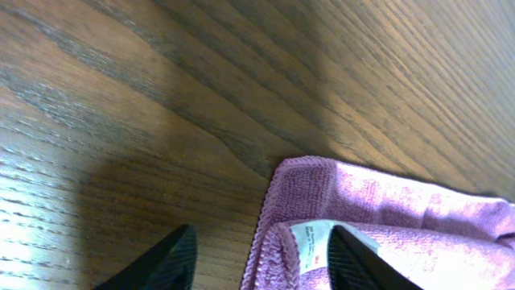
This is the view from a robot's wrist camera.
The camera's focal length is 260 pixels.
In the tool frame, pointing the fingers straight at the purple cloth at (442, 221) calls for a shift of 13.1 centimeters to the right and 5.7 centimeters down.
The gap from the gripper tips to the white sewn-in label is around 2.2 centimeters.
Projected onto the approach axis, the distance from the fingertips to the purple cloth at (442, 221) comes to 7.1 centimeters.
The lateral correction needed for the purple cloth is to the right.
